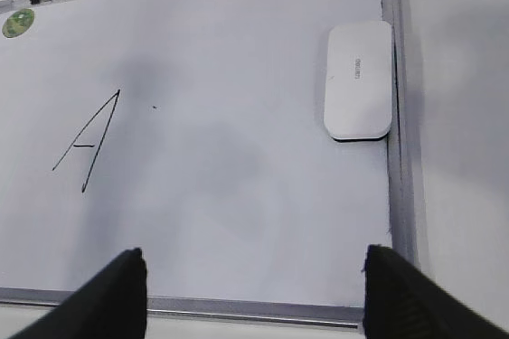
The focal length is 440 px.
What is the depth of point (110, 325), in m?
0.093
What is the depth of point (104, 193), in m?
0.495
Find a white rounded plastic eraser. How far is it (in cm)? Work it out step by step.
Pixel: (358, 79)
Opposite edges: (326, 80), (391, 80)
Apparent size = 391 − 326 = 65 px
Physical size ≈ 6.1 cm
Depth = focal length × physical size / apparent size = 440 × 6.1 / 65 = 41.3 cm
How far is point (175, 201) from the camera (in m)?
0.466
